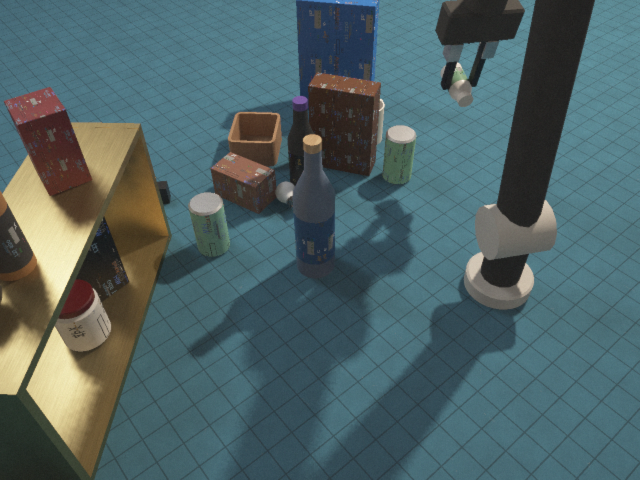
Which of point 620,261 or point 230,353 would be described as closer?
point 230,353

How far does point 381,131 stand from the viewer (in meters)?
1.413

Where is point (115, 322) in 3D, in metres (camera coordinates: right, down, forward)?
(-0.369, 0.149, 1.038)

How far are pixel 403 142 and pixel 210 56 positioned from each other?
80.8 centimetres

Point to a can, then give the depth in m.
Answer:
[399, 154], 1.253 m

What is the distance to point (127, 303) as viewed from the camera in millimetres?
1069

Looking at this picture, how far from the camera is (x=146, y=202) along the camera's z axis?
44.37 inches

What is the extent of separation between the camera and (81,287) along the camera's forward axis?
95.8 centimetres

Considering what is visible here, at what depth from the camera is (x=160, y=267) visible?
44.99 inches

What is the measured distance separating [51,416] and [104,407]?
0.268 feet

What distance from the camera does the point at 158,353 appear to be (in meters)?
1.009

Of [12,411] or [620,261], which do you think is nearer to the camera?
[12,411]

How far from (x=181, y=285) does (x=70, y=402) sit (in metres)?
0.289

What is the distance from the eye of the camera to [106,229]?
3.274 ft

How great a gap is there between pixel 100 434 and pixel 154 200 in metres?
0.444

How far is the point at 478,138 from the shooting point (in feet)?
4.724

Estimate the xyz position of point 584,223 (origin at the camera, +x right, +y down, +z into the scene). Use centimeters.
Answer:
(56.1, -3.5, 122.2)
